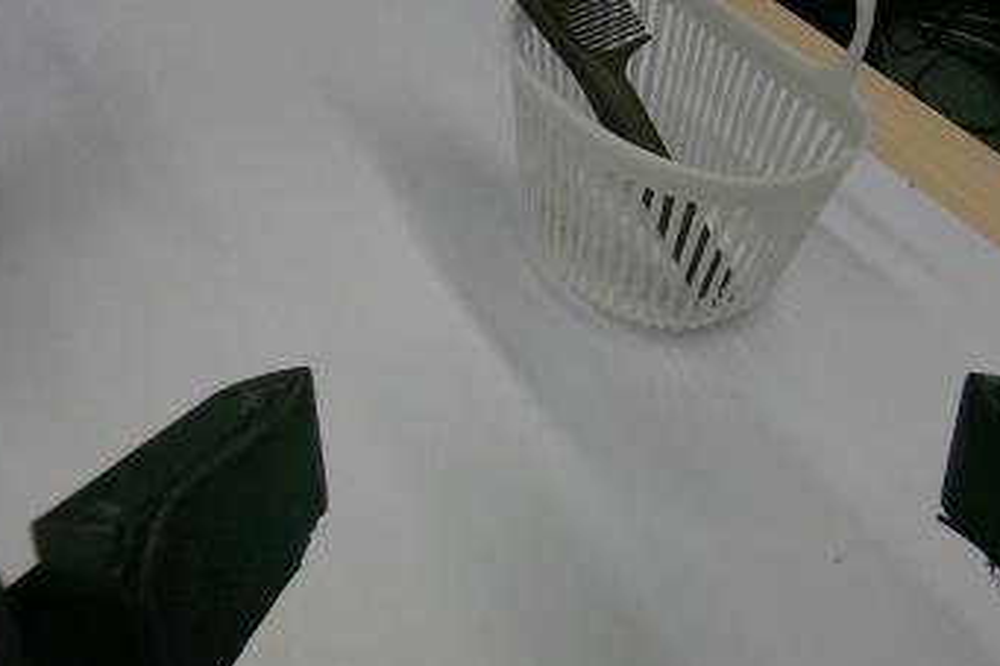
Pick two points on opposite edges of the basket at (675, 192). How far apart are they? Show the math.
Actual span: about 12.5 cm
Edge pixels: (517, 165), (848, 165)
Span in pixels = 848 - 517 = 331 px
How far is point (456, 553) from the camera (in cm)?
22.1
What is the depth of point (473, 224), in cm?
30.5
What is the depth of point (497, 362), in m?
0.26
